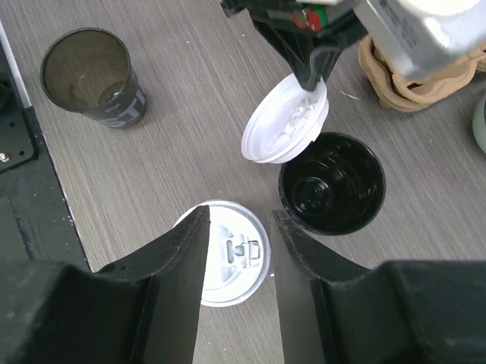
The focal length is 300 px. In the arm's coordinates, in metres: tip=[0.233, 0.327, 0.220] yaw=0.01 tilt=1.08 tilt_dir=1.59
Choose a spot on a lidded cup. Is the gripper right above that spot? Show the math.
Lidded cup: at (222, 254)
Spot straight below the gripper: (242, 228)
Offset right in the image: about -0.016 m
Offset up in the image: about -0.021 m
Image right, in the arm's axes = (cos(yaw), sin(yaw)) = (cos(0.01), sin(0.01)) = (1.000, 0.010)
Image up, in the arm's axes = (-sin(yaw), cos(yaw)) = (-0.010, 1.000)
Move = offset right * image right + offset up * image up = -0.016 * (1.000, 0.010) + (-0.021) * (-0.010, 1.000) = (-0.016, -0.021) m
Goal = tip + move = (0.233, 0.327) + (-0.016, -0.021) = (0.217, 0.306) m
Distance to move = sqrt((-0.016)^2 + (-0.021)^2) = 0.026 m
Lined up (within 0.02 m)? 0.026 >= 0.02, so no
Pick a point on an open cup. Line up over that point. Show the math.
Open cup: at (332, 184)
Spot straight below the gripper: (242, 228)
Offset right in the image: about 0.099 m
Offset up in the image: about 0.053 m
Image right, in the arm's axes = (cos(yaw), sin(yaw)) = (cos(0.01), sin(0.01)) = (1.000, 0.010)
Image up, in the arm's axes = (-sin(yaw), cos(yaw)) = (-0.010, 1.000)
Move = offset right * image right + offset up * image up = 0.099 * (1.000, 0.010) + 0.053 * (-0.010, 1.000) = (0.098, 0.054) m
Goal = tip + move = (0.233, 0.327) + (0.098, 0.054) = (0.331, 0.381) m
Distance to move = sqrt(0.098^2 + 0.054^2) = 0.112 m
Lined up before moving (within 0.02 m)? 0.112 >= 0.02, so no
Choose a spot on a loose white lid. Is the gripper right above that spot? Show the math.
Loose white lid: at (288, 122)
Spot straight below the gripper: (242, 228)
Offset right in the image: about 0.040 m
Offset up in the image: about 0.090 m
Image right, in the arm's axes = (cos(yaw), sin(yaw)) = (cos(0.01), sin(0.01)) = (1.000, 0.010)
Image up, in the arm's axes = (-sin(yaw), cos(yaw)) = (-0.010, 1.000)
Move = offset right * image right + offset up * image up = 0.040 * (1.000, 0.010) + 0.090 * (-0.010, 1.000) = (0.039, 0.090) m
Goal = tip + move = (0.233, 0.327) + (0.039, 0.090) = (0.272, 0.417) m
Distance to move = sqrt(0.039^2 + 0.090^2) = 0.098 m
Lined up (within 0.02 m)? 0.098 >= 0.02, so no
